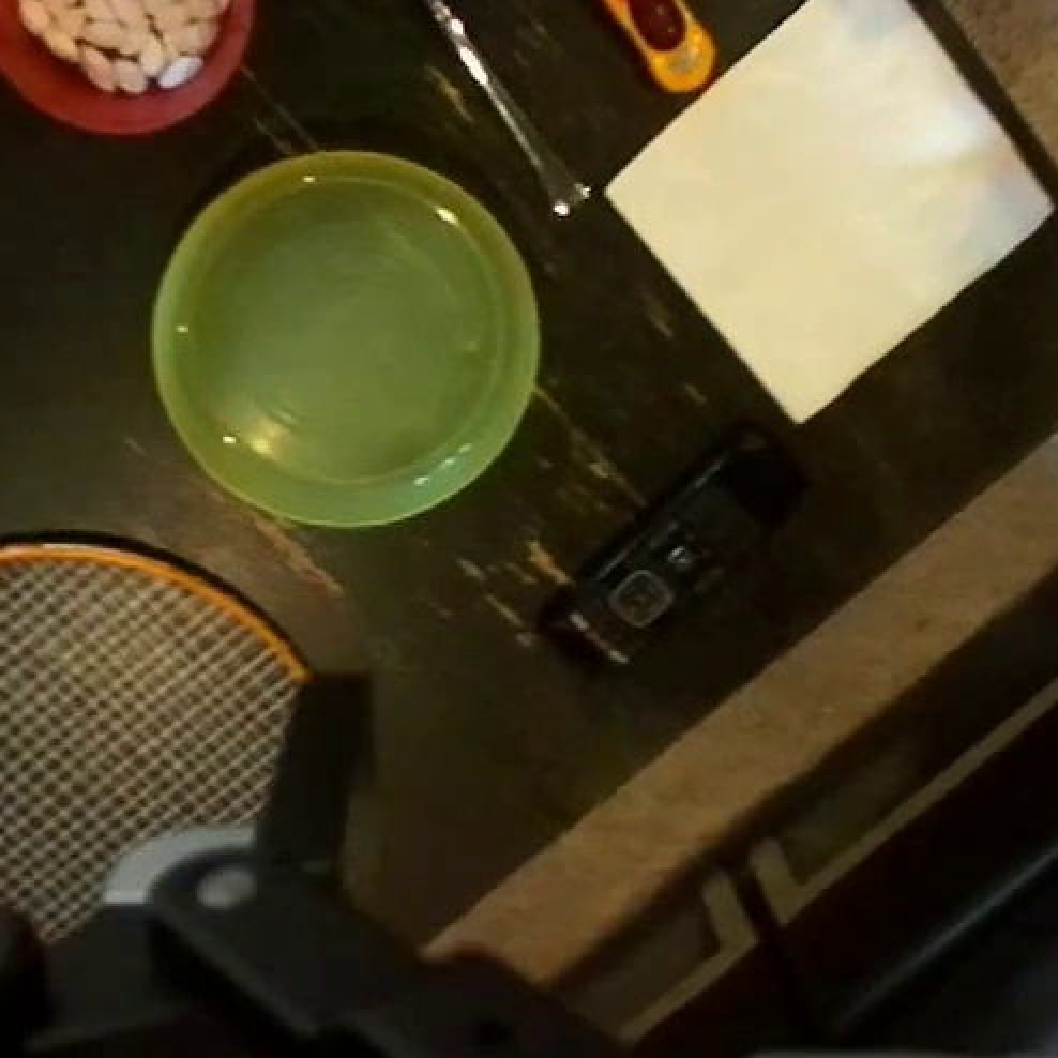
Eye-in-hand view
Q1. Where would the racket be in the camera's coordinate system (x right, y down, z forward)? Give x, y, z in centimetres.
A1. (-25.1, 10.2, 83.8)

